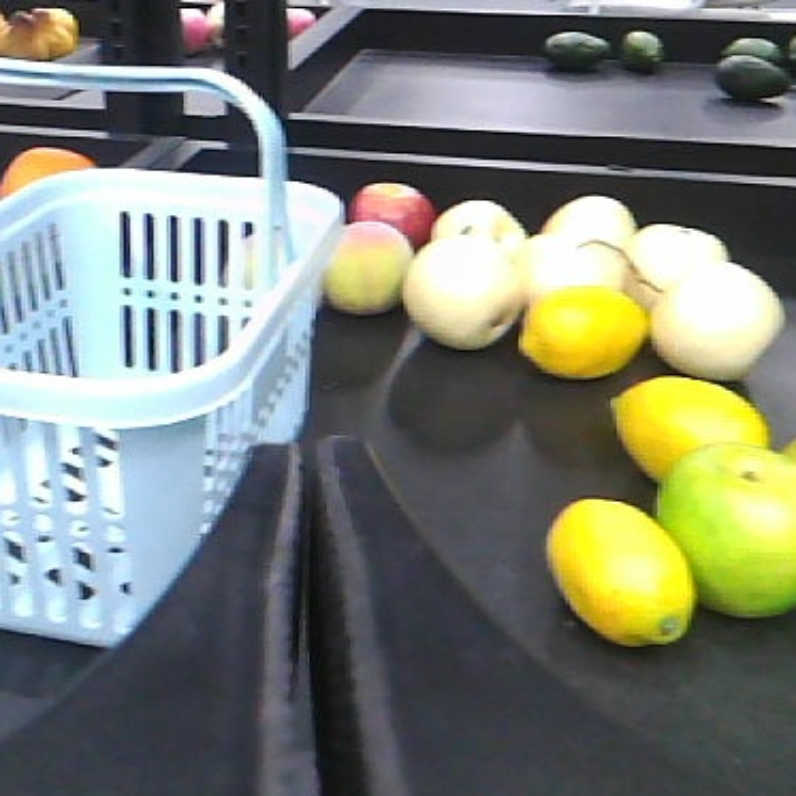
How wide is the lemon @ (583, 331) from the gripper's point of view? 8.6 centimetres
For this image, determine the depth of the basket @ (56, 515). 45.6 centimetres
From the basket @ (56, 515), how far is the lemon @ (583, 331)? 39.5 centimetres
